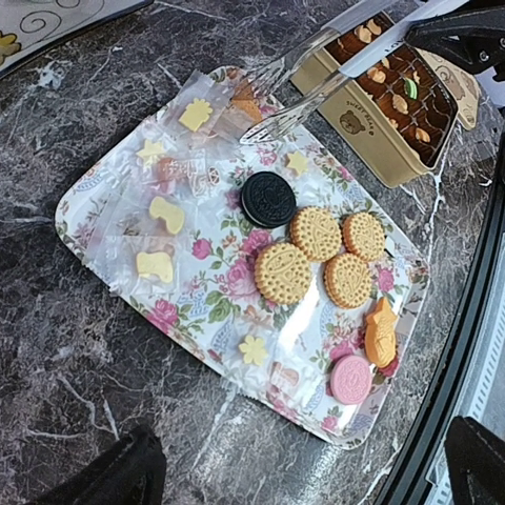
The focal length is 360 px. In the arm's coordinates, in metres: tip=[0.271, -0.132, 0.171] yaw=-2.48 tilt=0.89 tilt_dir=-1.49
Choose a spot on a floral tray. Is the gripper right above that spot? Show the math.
Floral tray: pixel (215, 307)
Going straight down, the gripper lands at: (173, 392)
Gap right in the picture: about 0.028 m
Gap up in the picture: about 0.061 m
Picture right, in the arm's axes = (cos(yaw), sin(yaw)) = (cos(-2.48), sin(-2.48)) = (-0.789, -0.614)
Picture up, in the arm's axes = (-sin(yaw), cos(yaw)) = (0.614, -0.789)
Move = gap right * picture right + gap up * picture up = 0.028 * (-0.789, -0.614) + 0.061 * (0.614, -0.789) = (0.015, -0.065) m
Target = tip + move = (0.271, -0.132) + (0.015, -0.065) = (0.286, -0.197) m
Length of the move = sqrt(0.015^2 + (-0.065)^2) = 0.067 m
Lined up (within 0.02 m)? 0.067 >= 0.02, so no
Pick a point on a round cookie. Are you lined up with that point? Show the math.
Round cookie: pixel (282, 274)
Going straight down, the gripper lands at: (173, 392)
Gap right in the picture: about 0.076 m
Gap up in the picture: about 0.088 m
Picture right, in the arm's axes = (cos(yaw), sin(yaw)) = (cos(-2.48), sin(-2.48)) = (-0.789, -0.614)
Picture up, in the arm's axes = (-sin(yaw), cos(yaw)) = (0.614, -0.789)
Move = gap right * picture right + gap up * picture up = 0.076 * (-0.789, -0.614) + 0.088 * (0.614, -0.789) = (-0.006, -0.116) m
Target = tip + move = (0.271, -0.132) + (-0.006, -0.116) = (0.265, -0.248) m
Length of the move = sqrt((-0.006)^2 + (-0.116)^2) = 0.116 m
Lined up (within 0.02 m)? 0.116 >= 0.02, so no
